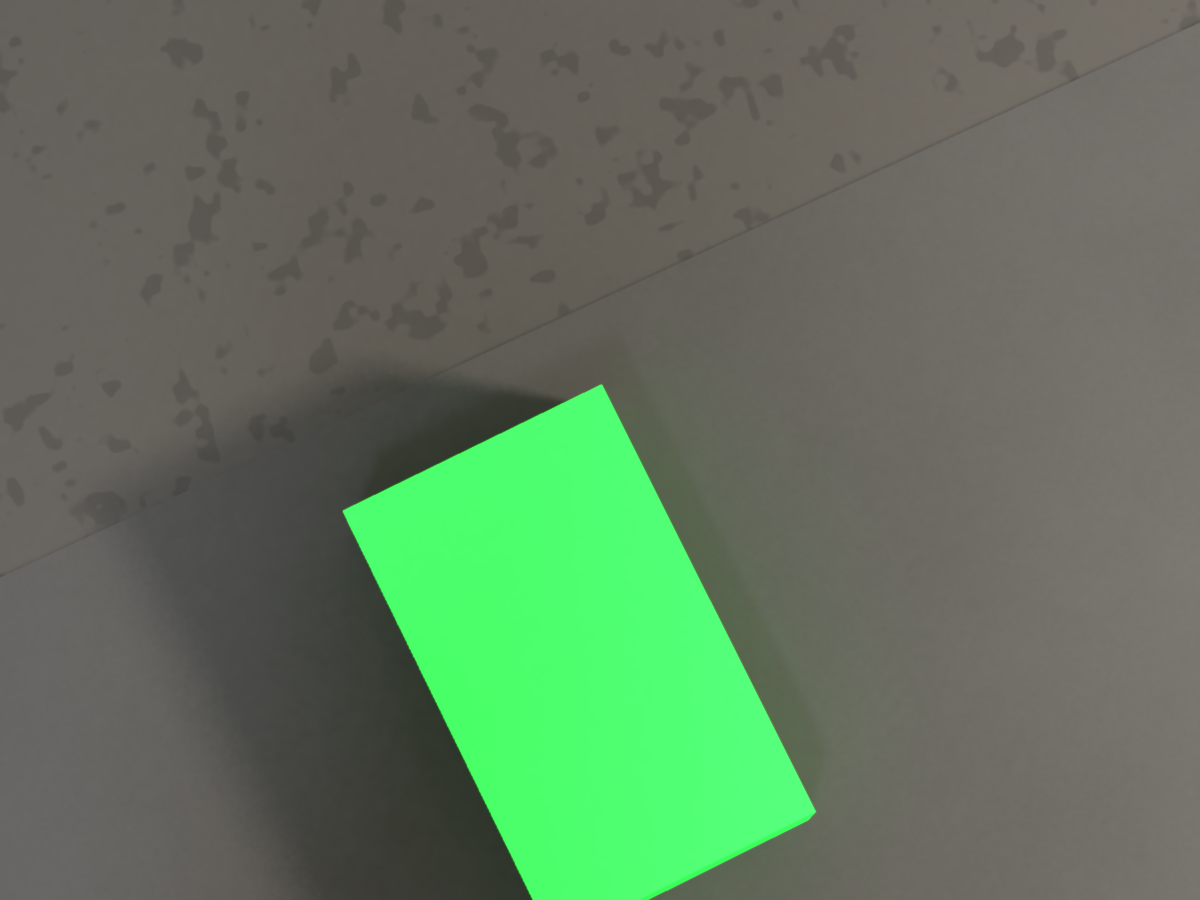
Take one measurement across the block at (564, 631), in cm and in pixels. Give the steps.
Physical size ~ 6.9 cm
Endpoints: (474, 447), (686, 880)
Size in pixels = sqrt((686 - 474)**2 + (880 - 447)**2) = 482 px
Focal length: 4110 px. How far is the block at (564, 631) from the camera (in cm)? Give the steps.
Distance from the camera = focal length * physical size / size in pixels = 4110 * 6.9 / 482 = 58.8 cm
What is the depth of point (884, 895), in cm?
60.1
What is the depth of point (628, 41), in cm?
62.0
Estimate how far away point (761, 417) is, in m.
0.61
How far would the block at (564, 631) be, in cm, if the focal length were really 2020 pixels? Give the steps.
Distance from the camera = focal length * physical size / size in pixels = 2020 * 6.9 / 482 = 28.9 cm
